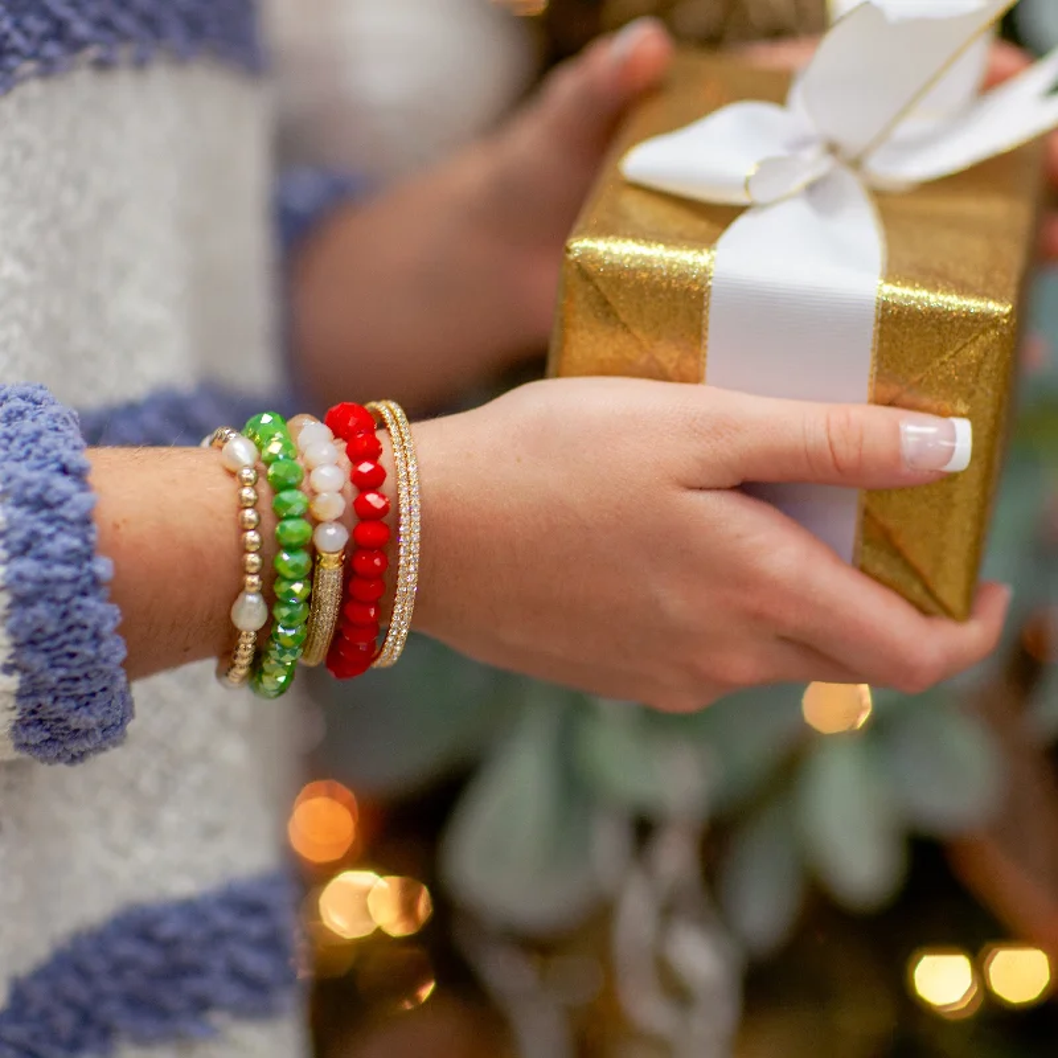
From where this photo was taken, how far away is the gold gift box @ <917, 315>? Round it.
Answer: 0.40 m
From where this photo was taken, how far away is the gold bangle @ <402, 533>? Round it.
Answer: 0.40 m
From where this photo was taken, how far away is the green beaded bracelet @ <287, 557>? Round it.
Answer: 0.38 m
